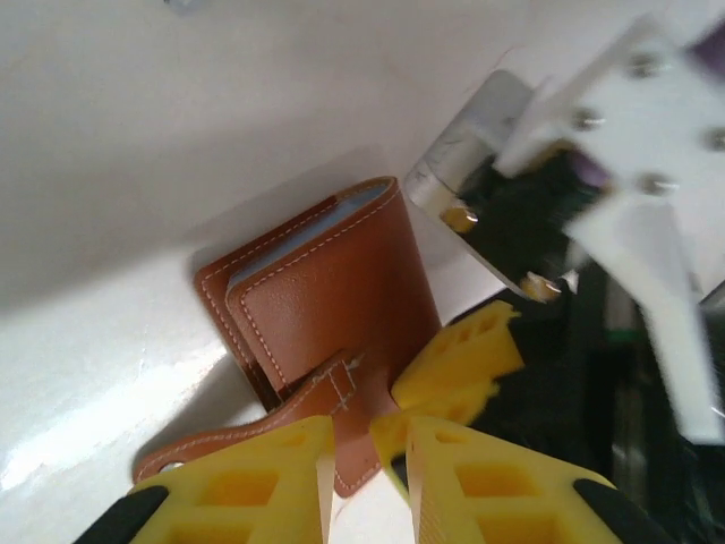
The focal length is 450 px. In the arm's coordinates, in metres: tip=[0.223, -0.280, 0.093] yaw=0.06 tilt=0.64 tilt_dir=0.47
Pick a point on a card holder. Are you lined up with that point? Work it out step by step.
Card holder: at (329, 283)
Going straight down, the gripper lands at: (268, 353)
Offset right in the image ≈ 0.021 m
Offset up in the image ≈ 0.020 m
Image right, in the arm's axes = (cos(yaw), sin(yaw)) = (cos(0.06), sin(0.06)) = (0.998, 0.060)
Image up, in the arm's axes = (-sin(yaw), cos(yaw)) = (-0.060, 0.998)
Move = offset right × image right + offset up × image up = 0.021 × (0.998, 0.060) + 0.020 × (-0.060, 0.998) = (0.020, 0.021) m
New position = tip + move = (0.223, -0.280) + (0.020, 0.021) = (0.243, -0.259) m
Length of the move = √(0.020² + 0.021²) = 0.029 m
Lined up (within 0.02 m)? 0.029 ≥ 0.02, so no
